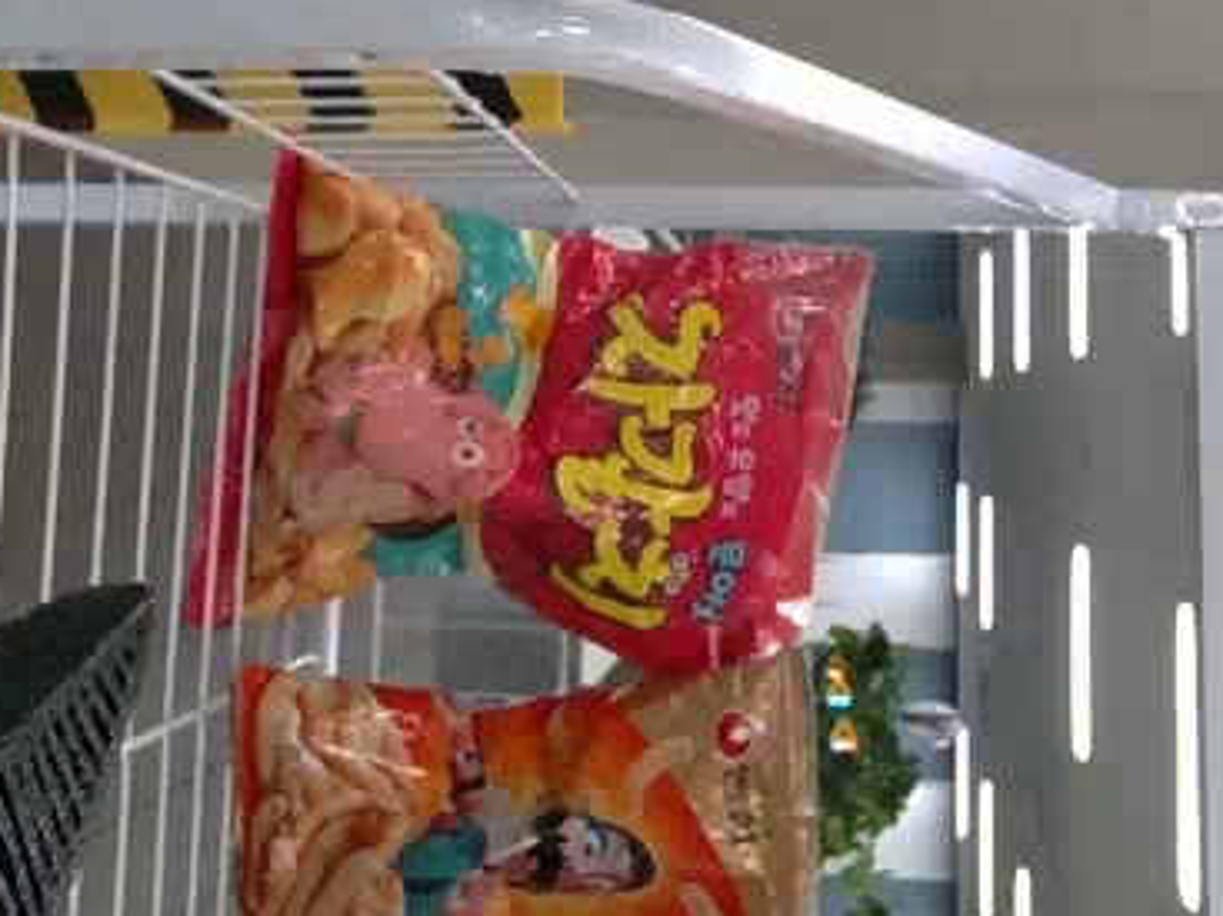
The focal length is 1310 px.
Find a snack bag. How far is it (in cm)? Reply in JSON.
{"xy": [571, 881], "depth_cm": 44.2}
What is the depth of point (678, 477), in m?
0.444
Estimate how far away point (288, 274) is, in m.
0.456
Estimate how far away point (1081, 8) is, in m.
1.519
